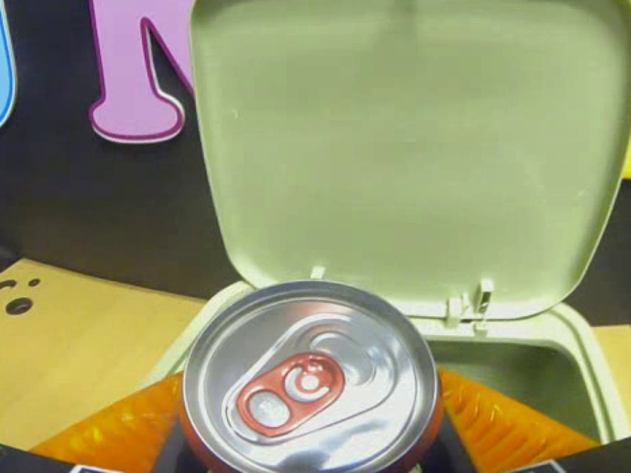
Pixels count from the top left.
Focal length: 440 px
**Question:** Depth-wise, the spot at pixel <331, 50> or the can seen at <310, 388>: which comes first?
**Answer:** can seen at <310, 388>

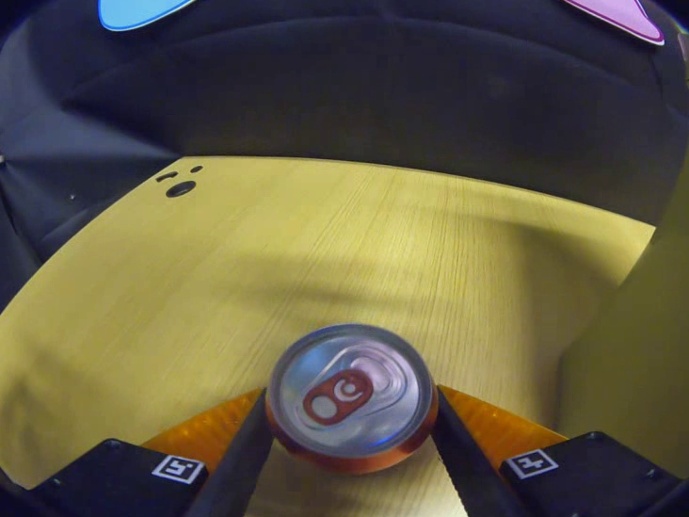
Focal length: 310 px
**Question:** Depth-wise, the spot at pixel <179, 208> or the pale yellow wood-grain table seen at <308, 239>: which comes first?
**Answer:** pale yellow wood-grain table seen at <308, 239>

